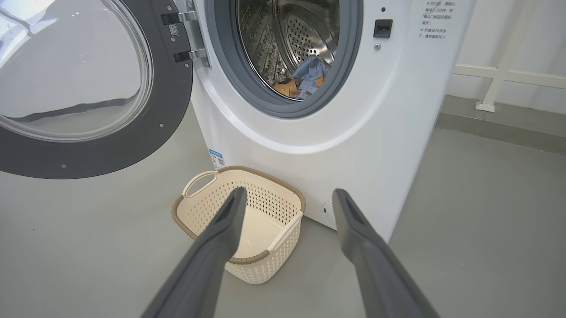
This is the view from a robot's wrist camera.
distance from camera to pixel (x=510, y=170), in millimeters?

656 mm.

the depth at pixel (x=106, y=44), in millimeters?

366 mm.

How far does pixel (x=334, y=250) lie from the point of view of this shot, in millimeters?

493 mm.

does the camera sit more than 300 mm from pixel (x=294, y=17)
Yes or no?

Yes.

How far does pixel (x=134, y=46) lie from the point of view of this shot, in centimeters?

39.4 cm.

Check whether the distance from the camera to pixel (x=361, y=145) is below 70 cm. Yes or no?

Yes.

